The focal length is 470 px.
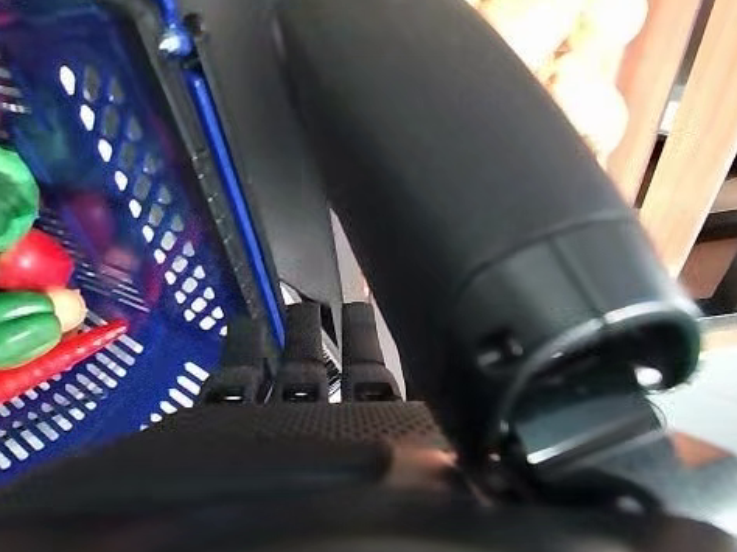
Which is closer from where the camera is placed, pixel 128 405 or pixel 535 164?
pixel 535 164

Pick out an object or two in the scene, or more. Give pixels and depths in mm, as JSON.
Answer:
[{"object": "carrot", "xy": [47, 363], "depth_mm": 480}]

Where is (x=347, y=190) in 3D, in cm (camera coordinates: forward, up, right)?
(7.2, 1.3, -0.3)

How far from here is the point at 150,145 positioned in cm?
32.0

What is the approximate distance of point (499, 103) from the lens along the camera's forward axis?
65 millimetres

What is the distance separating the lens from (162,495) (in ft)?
0.199

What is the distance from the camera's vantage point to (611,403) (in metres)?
0.063

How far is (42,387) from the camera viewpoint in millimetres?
492

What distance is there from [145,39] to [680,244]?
543 millimetres

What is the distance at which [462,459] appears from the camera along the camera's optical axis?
0.069 metres

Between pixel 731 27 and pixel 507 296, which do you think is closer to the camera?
pixel 507 296

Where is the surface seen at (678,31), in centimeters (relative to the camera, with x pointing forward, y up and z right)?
(45.1, 22.6, 28.6)

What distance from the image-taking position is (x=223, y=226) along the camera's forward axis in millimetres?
347

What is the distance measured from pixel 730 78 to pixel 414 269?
515mm

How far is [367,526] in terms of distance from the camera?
0.175 ft

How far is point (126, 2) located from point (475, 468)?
0.285m

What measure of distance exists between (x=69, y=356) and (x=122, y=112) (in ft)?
1.022
